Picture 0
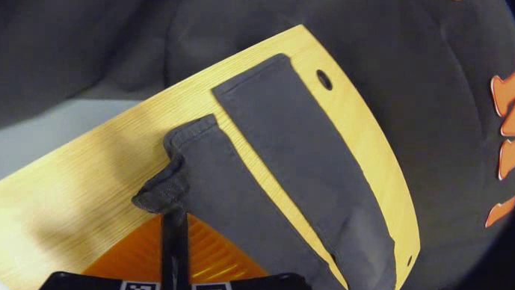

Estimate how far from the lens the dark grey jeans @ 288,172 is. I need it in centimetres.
roughly 35 cm
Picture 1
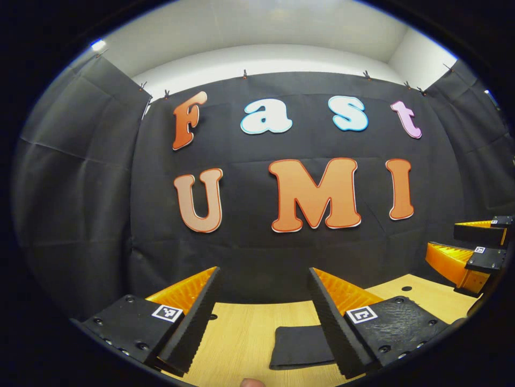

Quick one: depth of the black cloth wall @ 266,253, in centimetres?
roughly 67 cm
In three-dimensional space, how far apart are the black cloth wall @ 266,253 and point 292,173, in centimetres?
roughly 39 cm
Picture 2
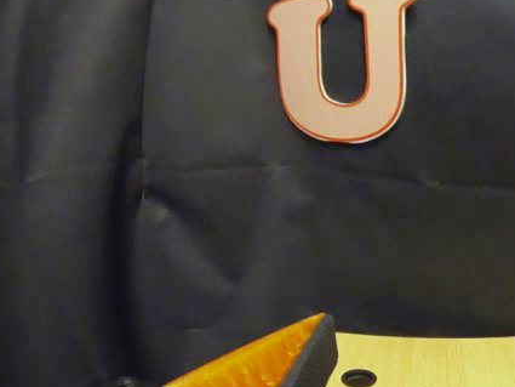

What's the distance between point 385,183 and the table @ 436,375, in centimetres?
roughly 39 cm
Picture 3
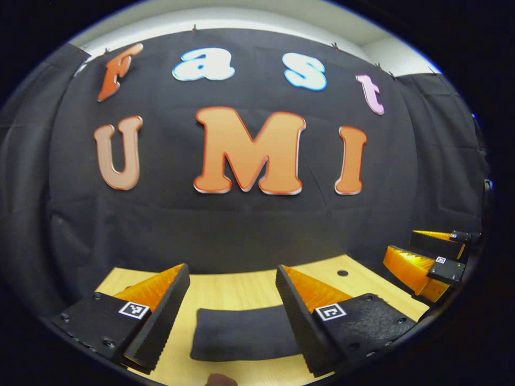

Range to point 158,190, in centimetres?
roughly 52 cm
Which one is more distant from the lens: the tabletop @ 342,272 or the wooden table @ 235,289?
the tabletop
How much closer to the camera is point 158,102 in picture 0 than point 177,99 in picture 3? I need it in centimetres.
21 cm
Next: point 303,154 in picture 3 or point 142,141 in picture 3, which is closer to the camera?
point 142,141 in picture 3
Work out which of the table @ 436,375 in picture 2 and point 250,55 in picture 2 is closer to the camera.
the table @ 436,375 in picture 2
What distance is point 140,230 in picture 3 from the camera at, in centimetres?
roughly 54 cm
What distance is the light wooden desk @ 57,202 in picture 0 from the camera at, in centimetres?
roughly 15 cm
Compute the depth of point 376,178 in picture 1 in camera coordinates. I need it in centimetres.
roughly 64 cm
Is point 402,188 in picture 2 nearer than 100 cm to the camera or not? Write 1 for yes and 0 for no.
1
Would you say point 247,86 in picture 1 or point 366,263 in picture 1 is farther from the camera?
point 247,86 in picture 1
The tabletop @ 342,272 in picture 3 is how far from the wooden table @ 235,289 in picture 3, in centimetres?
roughly 48 cm
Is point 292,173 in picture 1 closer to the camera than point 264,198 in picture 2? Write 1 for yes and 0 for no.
1
